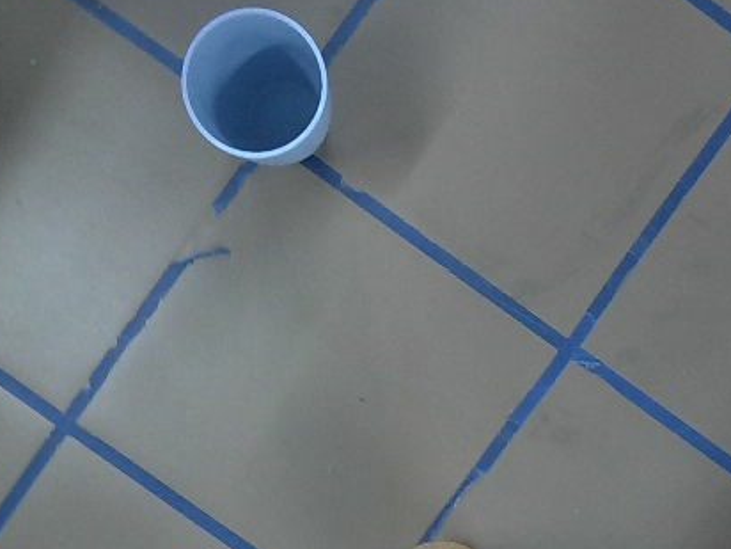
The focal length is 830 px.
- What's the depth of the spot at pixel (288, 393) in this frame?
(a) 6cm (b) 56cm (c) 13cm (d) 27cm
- (b) 56cm
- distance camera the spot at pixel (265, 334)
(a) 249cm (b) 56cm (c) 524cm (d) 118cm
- (b) 56cm
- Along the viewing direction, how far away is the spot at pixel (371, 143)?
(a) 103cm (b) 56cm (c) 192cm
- (b) 56cm
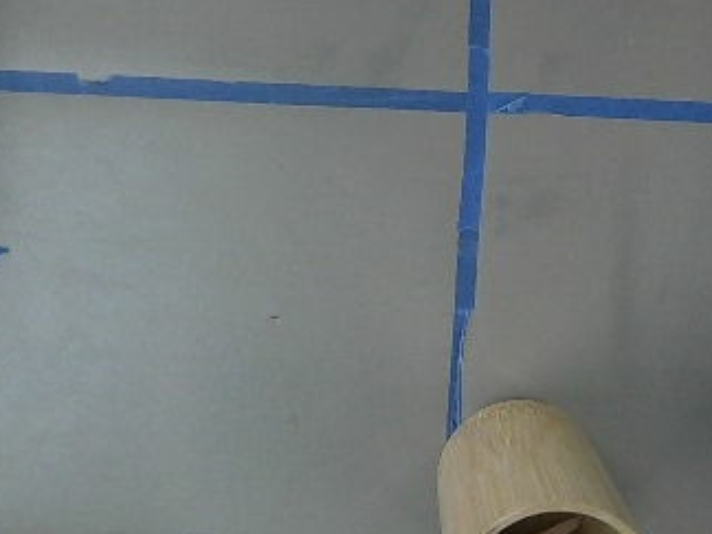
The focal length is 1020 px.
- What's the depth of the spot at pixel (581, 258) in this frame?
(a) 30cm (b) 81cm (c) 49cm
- (c) 49cm
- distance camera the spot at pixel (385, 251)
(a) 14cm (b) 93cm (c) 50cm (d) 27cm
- (c) 50cm
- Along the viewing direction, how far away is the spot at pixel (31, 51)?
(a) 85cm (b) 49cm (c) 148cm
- (b) 49cm
